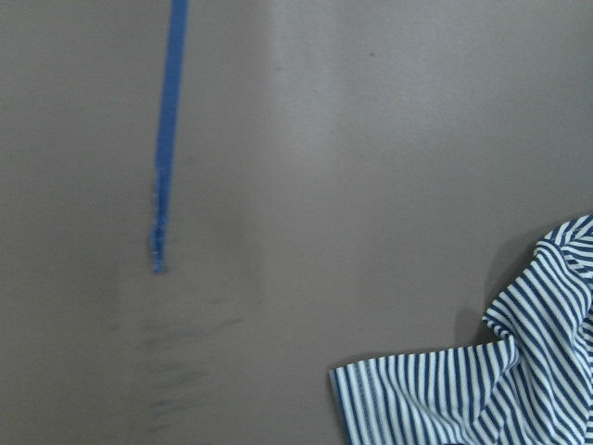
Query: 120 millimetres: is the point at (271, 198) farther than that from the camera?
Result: yes
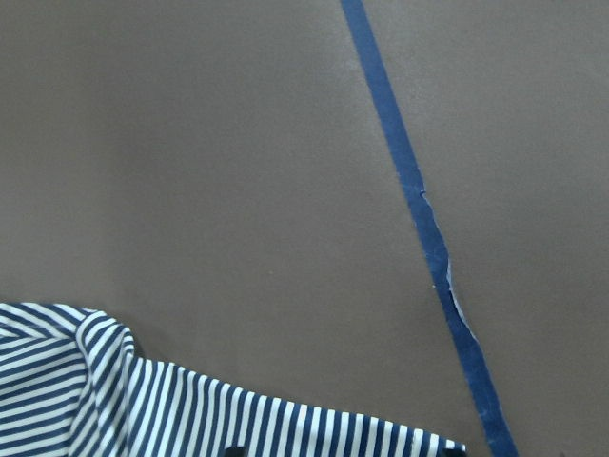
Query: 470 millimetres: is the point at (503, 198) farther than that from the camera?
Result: no
